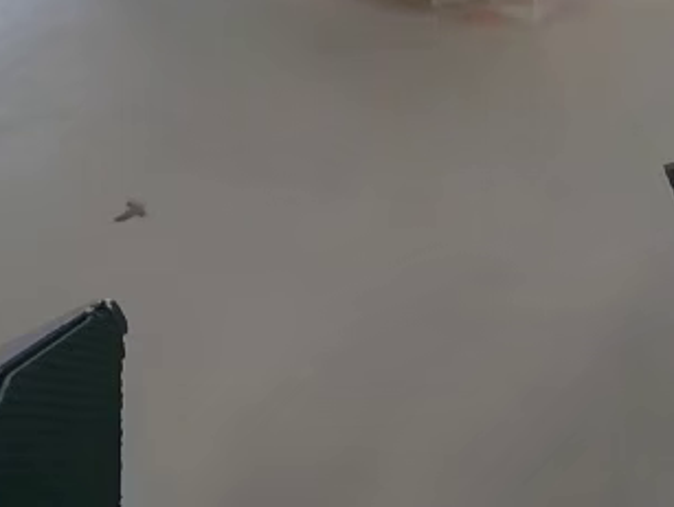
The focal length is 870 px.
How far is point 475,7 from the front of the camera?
9.06 inches

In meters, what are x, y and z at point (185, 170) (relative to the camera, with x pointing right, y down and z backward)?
(-0.036, -0.020, -0.205)

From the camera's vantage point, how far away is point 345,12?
0.772 ft

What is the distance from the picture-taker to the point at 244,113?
215 millimetres

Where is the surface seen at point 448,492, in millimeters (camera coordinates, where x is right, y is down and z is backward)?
(19, 40, -148)

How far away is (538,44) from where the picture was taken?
0.22 metres

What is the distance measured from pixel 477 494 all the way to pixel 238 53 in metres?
0.13

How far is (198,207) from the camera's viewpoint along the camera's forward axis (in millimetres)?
197

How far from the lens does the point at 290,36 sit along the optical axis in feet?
0.76

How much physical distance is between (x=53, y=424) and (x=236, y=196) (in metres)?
0.12

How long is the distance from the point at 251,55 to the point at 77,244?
0.232ft

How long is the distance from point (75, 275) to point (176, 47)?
0.08 metres

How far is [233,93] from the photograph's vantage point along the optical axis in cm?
22.0

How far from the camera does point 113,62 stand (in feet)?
0.77

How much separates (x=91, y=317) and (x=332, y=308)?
7.9 centimetres

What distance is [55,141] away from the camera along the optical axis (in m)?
0.22

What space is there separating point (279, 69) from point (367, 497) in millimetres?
117

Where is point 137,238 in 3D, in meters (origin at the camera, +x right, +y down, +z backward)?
(-0.045, -0.004, -0.193)
